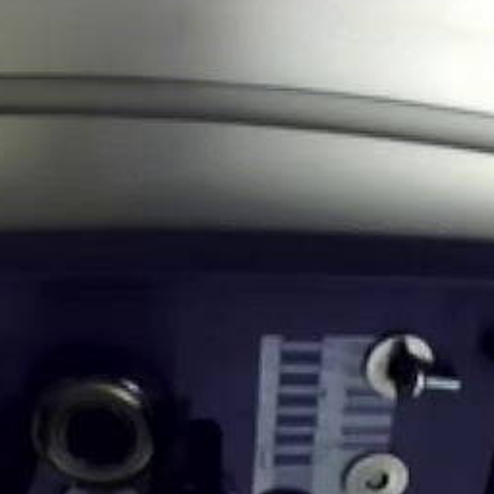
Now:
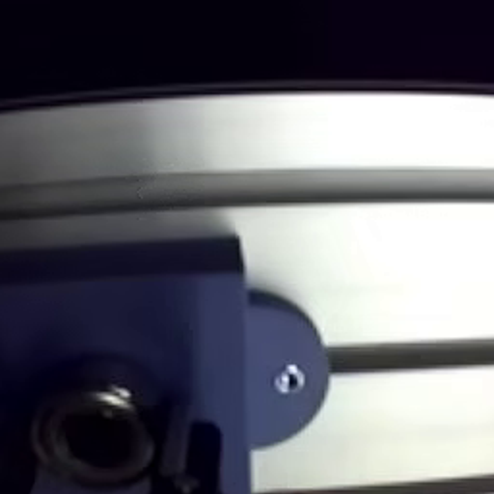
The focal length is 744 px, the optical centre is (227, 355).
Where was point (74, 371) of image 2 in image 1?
moved
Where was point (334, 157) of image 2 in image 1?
out of view
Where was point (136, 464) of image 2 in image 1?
moved
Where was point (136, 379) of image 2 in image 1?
moved
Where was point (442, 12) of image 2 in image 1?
out of view
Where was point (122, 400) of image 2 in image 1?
moved
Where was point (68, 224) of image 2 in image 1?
out of view
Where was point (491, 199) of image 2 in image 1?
out of view
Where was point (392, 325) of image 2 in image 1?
out of view
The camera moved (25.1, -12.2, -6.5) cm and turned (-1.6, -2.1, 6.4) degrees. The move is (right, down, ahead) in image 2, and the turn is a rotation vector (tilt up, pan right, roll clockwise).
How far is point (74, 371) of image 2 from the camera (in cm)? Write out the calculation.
Same point in image 1: it moved, so can't triangulate
Depth: about 17.4 cm
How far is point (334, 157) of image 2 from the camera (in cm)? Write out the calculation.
Same point in image 1: out of view, so can't triangulate
Depth: about 17.9 cm
